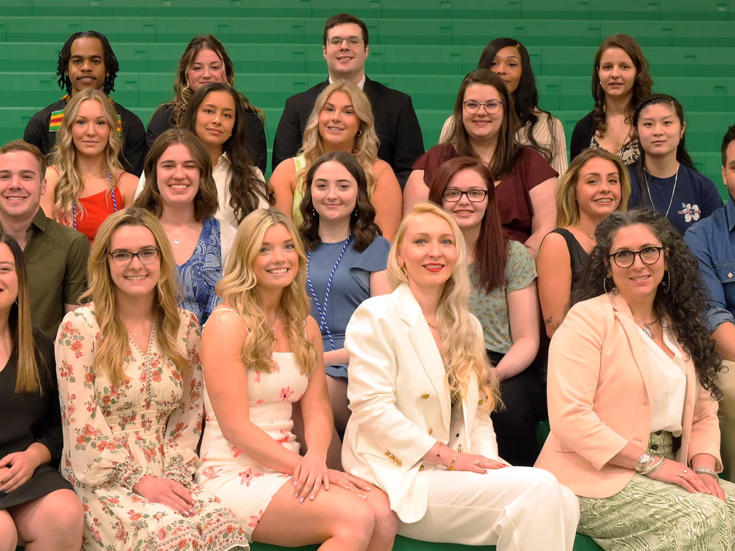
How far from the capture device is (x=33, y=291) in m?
2.88

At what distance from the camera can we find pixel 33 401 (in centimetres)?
244

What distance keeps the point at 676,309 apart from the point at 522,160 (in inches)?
37.0

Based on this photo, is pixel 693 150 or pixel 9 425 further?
pixel 693 150

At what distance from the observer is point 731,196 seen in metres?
3.21

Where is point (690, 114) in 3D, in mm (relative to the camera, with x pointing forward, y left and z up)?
(5315, -1712, 856)

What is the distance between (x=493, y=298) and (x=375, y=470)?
0.81 meters

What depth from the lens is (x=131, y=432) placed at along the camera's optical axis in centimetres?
246

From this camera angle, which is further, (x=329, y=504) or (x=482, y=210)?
(x=482, y=210)

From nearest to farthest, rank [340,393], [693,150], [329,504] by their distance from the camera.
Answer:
[329,504] → [340,393] → [693,150]

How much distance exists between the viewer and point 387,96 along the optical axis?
158 inches

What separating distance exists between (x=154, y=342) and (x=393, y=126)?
1.77m

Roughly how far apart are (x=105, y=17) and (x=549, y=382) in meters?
4.89

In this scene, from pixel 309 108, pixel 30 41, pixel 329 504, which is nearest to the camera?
pixel 329 504

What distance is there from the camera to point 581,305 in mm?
2618

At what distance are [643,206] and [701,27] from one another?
3373 mm

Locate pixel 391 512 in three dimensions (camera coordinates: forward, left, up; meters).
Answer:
(2.42, -0.06, -0.58)

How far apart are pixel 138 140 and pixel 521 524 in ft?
7.55

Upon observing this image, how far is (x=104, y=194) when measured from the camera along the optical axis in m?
3.46

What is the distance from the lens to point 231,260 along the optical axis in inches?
104

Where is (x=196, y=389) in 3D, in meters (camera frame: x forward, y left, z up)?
(2.59, 0.45, -0.30)

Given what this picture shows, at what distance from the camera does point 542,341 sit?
314 centimetres

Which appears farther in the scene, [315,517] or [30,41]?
[30,41]
